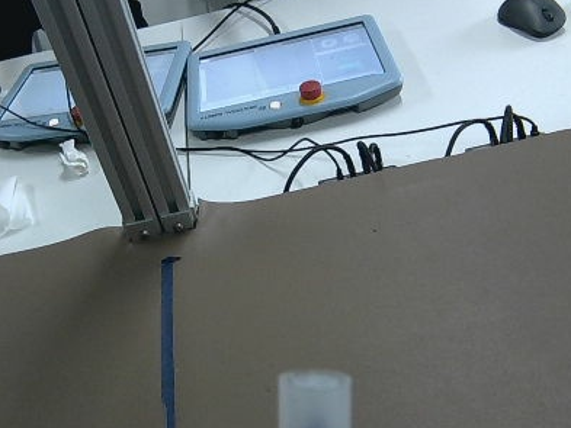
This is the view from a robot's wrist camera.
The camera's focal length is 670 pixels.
depth check: the surface at (x=557, y=256) beyond the surface at (x=510, y=9)?
nope

Work out how far the surface at (x=156, y=318) is from the camera's viewpoint.
554mm

Can you tell how far the surface at (x=291, y=280) is from the camera?
562mm

Camera-to-surface at (x=83, y=263) range?
617mm

Find the distance between the surface at (x=35, y=218) and the surface at (x=510, y=9).
744mm

